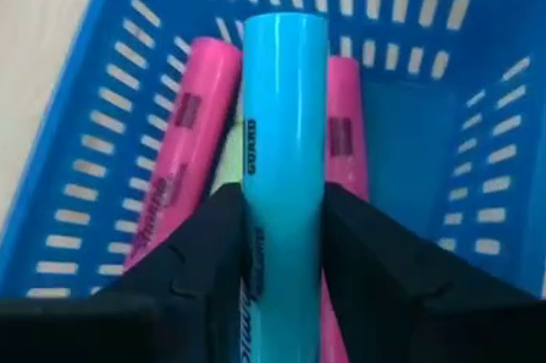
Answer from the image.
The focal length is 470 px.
**Question:** Suppose a depth sensor read the pink markers @ (180, 150) as exactly as far away as the cyan marker @ (280, 150), and the reading for the cyan marker @ (280, 150) was accurate. Was the reading for the pink markers @ (180, 150) too low or too high?
**Answer:** too low

**Question:** Were the wrist camera rolled upside down about its lens axis, would the cyan marker @ (280, 150) show up to the right or left of the pink markers @ (180, 150)?
**Answer:** left

**Question:** If an object at the centre and the pink markers @ (180, 150) were listed from right to left, would the pink markers @ (180, 150) be listed after or before the centre object?
**Answer:** after

**Question:** If the cyan marker @ (280, 150) gets picked up only if it is not closer to the camera than the pink markers @ (180, 150), does the cyan marker @ (280, 150) get picked up?
**Answer:** no

